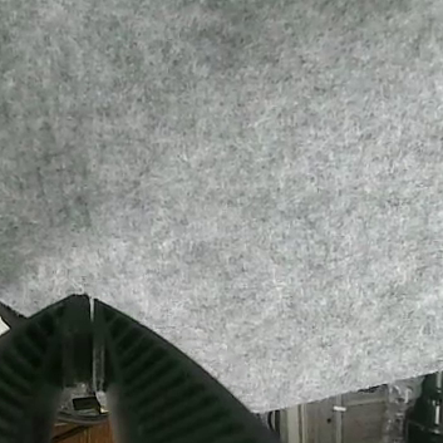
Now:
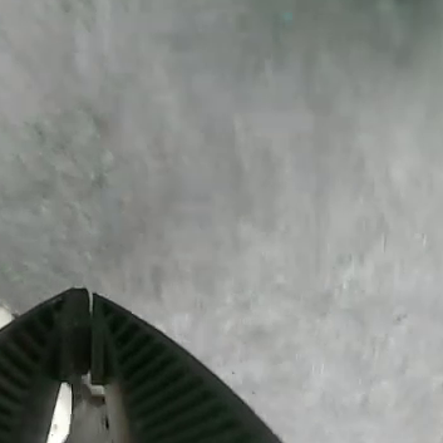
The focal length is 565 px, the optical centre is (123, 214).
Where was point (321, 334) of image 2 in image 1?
[267, 240]
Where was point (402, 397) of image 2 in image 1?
[367, 297]
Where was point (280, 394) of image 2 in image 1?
[238, 312]
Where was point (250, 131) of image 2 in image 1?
[144, 28]
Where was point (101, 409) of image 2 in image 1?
hidden
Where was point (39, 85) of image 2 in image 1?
out of view
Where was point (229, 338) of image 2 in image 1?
[171, 258]
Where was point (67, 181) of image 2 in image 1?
out of view
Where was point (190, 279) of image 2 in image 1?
[117, 200]
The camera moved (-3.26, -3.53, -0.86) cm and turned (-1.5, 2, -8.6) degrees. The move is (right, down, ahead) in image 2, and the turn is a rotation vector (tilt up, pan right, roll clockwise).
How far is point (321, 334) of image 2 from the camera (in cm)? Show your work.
Match in image 1: (267, 240)
Lens distortion: small
With the camera's turn undone = (267, 240) rotated by (1.5, -2, 8.6) degrees = (242, 245)
Shift in y = 245 - 334 = -89 px
Pixels from centre = 245 - 214 = 31 px
Depth = (focal length × move down - pixels from centre × move ahead) / shift = (565 × (-3.53) - 31 × (-0.86)) / (-89) = (-1994.45 - (-26.66)) / (-89) = -1967.79 / (-89) = 22.1 cm
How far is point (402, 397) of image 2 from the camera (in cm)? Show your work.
Match in image 1: (367, 297)
Lens distortion: small
With the camera's turn undone = (367, 297) rotated by (1.5, -2, 8.6) degrees = (329, 314)
Shift in y = 314 - 397 = -83 px
Pixels from centre = 314 - 214 = 100 px
Depth = (focal length × move down - pixels from centre × move ahead) / shift = (565 × (-3.53) - 100 × (-0.86)) / (-83) = (-1994.45 - (-86)) / (-83) = -1908.45 / (-83) = 23.0 cm
